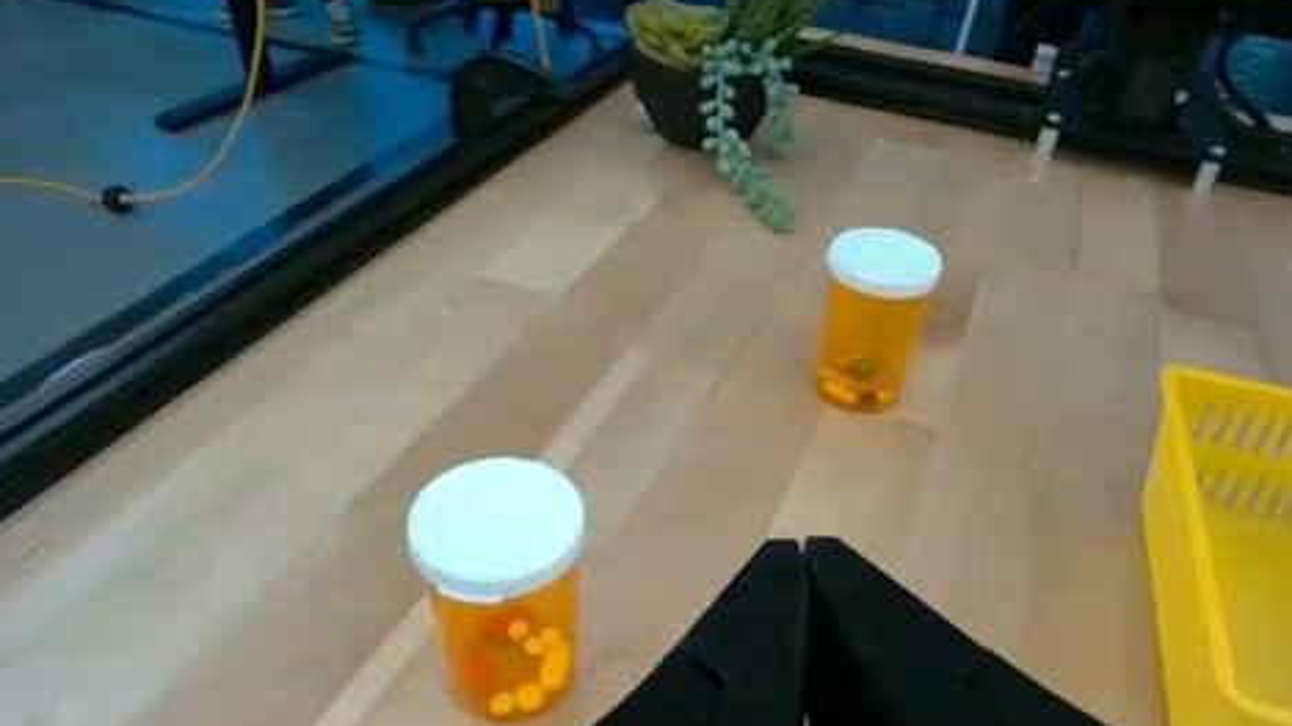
Query: The translucent orange pill bottle at (498,514): how wide, in millimetres? Reply in plain English.
Result: That'd be about 38 mm.
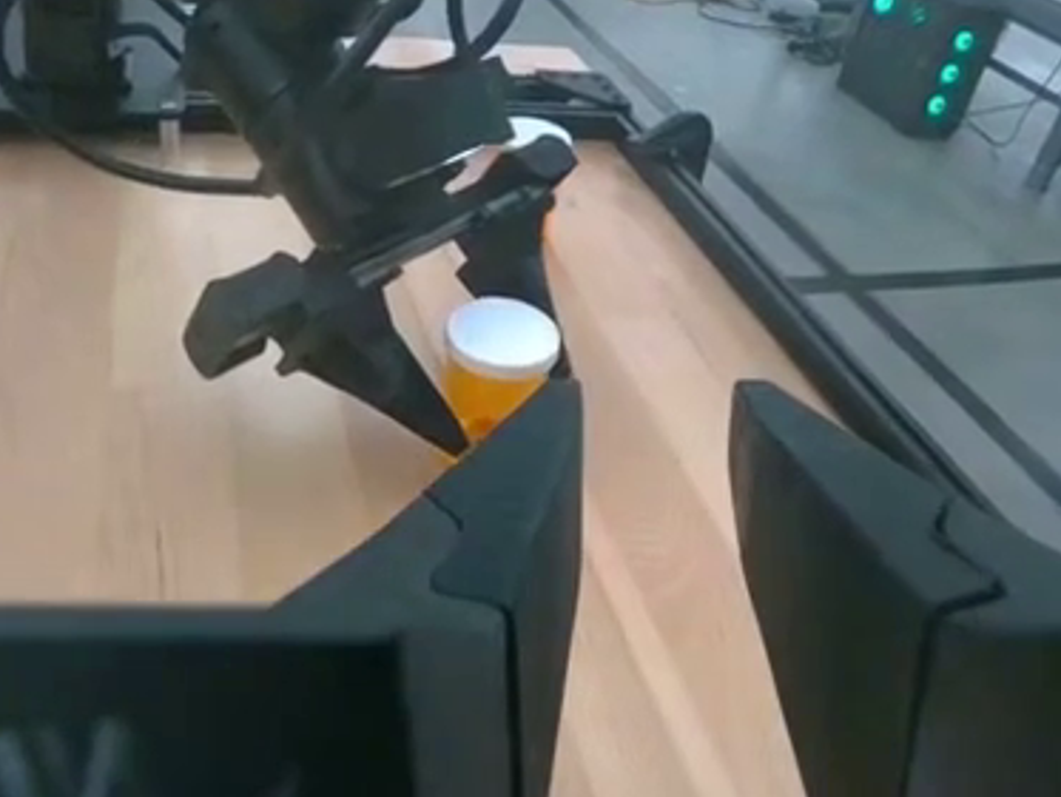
Query: The white cap at (499,331): how wide, in millimetres? Reply in plain English.
Result: That'd be about 43 mm.
